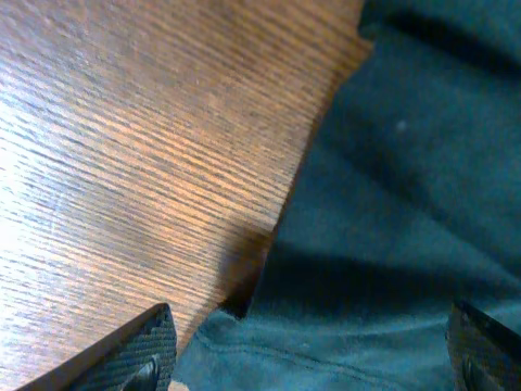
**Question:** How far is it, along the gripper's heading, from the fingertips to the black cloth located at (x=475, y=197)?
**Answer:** The black cloth located at (x=475, y=197): 2.6 cm.

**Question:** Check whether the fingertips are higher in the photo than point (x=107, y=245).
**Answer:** No.

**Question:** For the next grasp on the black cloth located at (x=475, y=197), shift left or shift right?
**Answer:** Should be right.

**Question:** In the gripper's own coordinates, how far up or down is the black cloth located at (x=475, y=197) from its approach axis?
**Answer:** Move 2.5 cm up.

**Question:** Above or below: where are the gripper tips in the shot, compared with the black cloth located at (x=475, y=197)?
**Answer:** In the shot, the gripper tips are below the black cloth located at (x=475, y=197).

